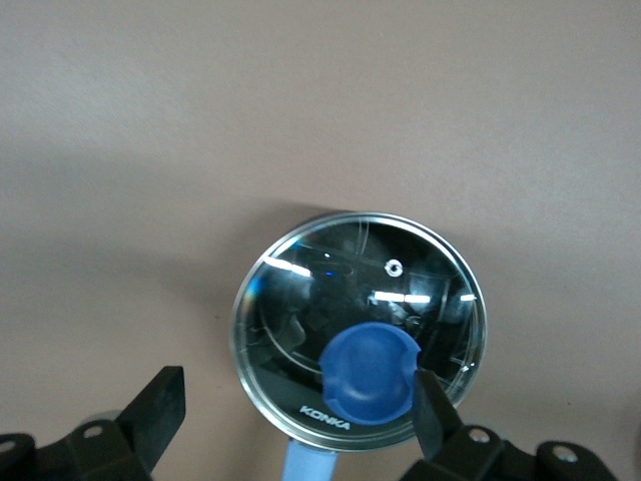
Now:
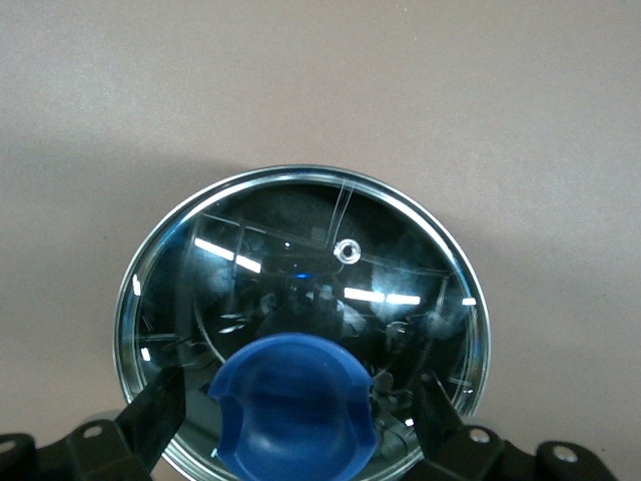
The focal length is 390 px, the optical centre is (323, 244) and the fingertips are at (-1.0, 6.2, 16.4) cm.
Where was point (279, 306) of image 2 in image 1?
[350, 306]
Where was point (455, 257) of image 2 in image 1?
[461, 268]
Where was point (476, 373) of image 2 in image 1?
[475, 350]
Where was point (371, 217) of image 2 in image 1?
[406, 244]
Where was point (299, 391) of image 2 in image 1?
[374, 360]
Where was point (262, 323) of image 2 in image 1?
[340, 318]
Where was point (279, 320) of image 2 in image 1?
[352, 315]
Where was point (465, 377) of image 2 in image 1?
[466, 355]
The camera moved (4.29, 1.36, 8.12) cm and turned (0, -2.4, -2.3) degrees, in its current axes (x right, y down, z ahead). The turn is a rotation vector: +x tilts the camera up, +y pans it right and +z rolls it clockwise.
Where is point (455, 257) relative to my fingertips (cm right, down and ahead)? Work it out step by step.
Match in image 1: (461, 268)
Lens distortion: small
With the camera's turn undone = (461, 268) rotated by (0, 2.4, 2.3) degrees = (479, 274)
Shift in x = 479 - 455 = 24 px
Pixels from centre = 479 - 323 = 156 px
Depth = (focal length · move right - pixels from centre · move ahead) / shift = (390 · 4.29 - 156 · 8.12) / 24 = (1673.1 - 1266.72) / 24 = 406.38 / 24 = 16.9 cm
Right of the camera = (x - centre x) · depth / focal length = (455 - 323) · 16.9 / 390 = 5.7 cm
Down from the camera = (y - centre y) · depth / focal length = (257 - 244) · 16.9 / 390 = 0.6 cm
Offset = (right, down, depth) - fingertips = (5.7, 0.6, 16.9) - (-1.0, 6.2, 16.4) = (6.7, -5.6, 0.5) cm
Between the fingers? no
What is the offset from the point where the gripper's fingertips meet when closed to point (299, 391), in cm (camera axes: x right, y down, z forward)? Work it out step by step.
Match in image 1: (374, 360)
Lens distortion: small
With the camera's turn undone = (374, 360) rotated by (0, 2.4, 2.3) degrees = (386, 363)
Shift in x = 386 - 299 = 87 px
Pixels from centre = 386 - 323 = 63 px
Depth = (focal length · move right - pixels from centre · move ahead) / shift = (390 · 4.29 - 63 · 8.12) / 87 = (1673.1 - 511.56) / 87 = 1161.54 / 87 = 13.4 cm
Right of the camera = (x - centre x) · depth / focal length = (299 - 323) · 13.4 / 390 = -0.8 cm
Down from the camera = (y - centre y) · depth / focal length = (391 - 244) · 13.4 / 390 = 5.1 cm
Offset = (right, down, depth) - fingertips = (-0.8, 5.1, 13.4) - (-1.0, 6.2, 16.4) = (0.2, -1.1, -3.0) cm
Between the fingers? maybe
